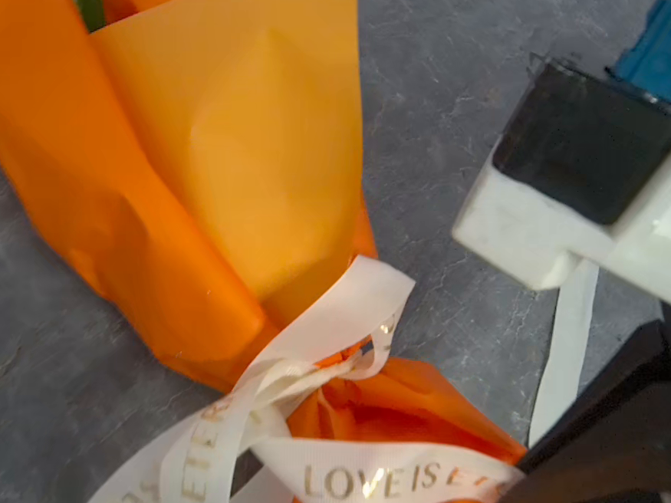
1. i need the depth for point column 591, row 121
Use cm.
Maybe 11.5 centimeters.
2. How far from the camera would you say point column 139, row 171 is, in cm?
Roughly 19.6 centimeters from the viewpoint.
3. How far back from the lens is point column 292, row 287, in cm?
21.4 centimeters or so.
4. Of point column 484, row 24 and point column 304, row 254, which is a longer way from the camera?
I'd go with point column 484, row 24.
